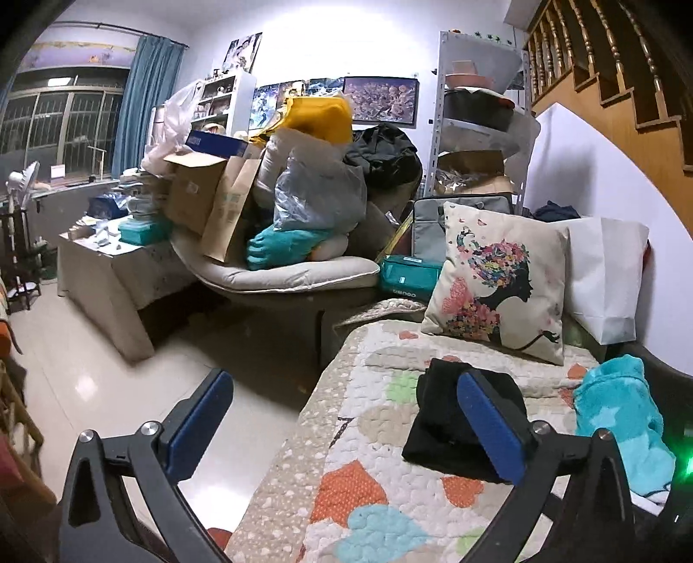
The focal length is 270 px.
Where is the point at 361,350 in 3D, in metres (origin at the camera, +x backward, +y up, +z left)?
(-0.549, -0.124, -0.032)

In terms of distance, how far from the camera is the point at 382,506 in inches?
9.24

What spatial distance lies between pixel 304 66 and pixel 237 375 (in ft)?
9.291

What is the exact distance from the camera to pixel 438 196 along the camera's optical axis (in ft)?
2.982

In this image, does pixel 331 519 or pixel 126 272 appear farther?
pixel 126 272

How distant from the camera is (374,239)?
948 millimetres

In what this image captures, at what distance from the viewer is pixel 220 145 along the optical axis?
0.740 meters

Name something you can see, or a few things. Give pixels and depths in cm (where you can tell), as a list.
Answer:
- low table (108, 277)
- pants (442, 416): 31.3 cm
- cluttered armchair (277, 269): 69.3 cm

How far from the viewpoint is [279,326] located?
1219 mm

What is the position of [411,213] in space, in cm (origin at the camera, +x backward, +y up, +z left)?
(-99.5, 30.6, -25.7)

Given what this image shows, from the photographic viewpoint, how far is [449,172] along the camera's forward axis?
98.4 cm

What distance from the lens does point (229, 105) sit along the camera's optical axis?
203.0 centimetres

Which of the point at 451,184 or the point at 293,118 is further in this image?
the point at 451,184

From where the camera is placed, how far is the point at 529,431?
0.063 metres

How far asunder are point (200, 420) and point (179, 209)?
39.29 inches

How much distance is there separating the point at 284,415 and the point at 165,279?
0.752 metres

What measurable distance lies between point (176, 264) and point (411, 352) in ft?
3.362
